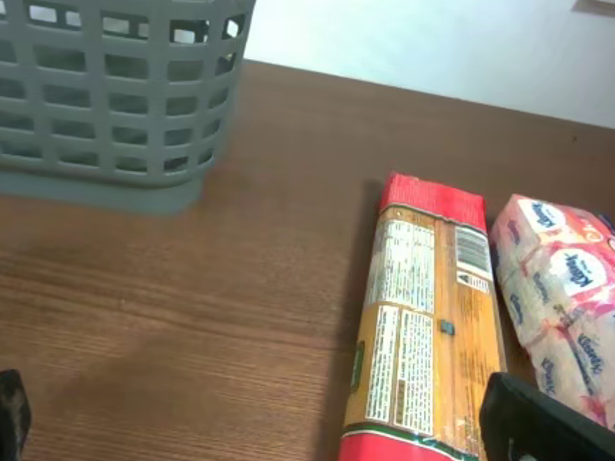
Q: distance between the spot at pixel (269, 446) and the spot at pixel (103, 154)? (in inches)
7.7 inches
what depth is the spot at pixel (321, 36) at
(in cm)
56.5 centimetres
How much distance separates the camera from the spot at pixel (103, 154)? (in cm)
27.6 centimetres
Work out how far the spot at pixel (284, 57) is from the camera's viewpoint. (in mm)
582 millimetres
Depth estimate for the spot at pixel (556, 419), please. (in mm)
78 millimetres
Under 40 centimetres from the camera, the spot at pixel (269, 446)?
yes
